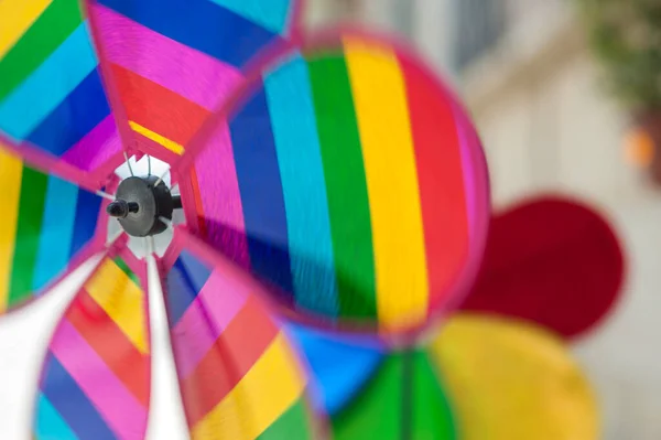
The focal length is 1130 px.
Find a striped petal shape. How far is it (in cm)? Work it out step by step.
Pixel: (347, 185)
Edge pixels: (237, 99), (468, 282)
Size in pixels = sqrt((468 - 237)**2 + (282 - 99)**2) = 295 px
Actual size ~ 10.6 cm
Distance = focal length * actual size / size in pixels = 1130 * 10.6 / 295 = 40.6 cm
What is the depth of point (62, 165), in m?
0.463
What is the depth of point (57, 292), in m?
0.492
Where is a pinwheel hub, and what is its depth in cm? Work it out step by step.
Pixel: (143, 205)
Edge pixels: (106, 208), (180, 202)
Size in pixels = sqrt((180 - 106)**2 + (208 - 202)**2) = 74 px
Actual size ~ 2.8 cm
Distance = focal length * actual size / size in pixels = 1130 * 2.8 / 74 = 42.8 cm
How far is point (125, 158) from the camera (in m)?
0.442
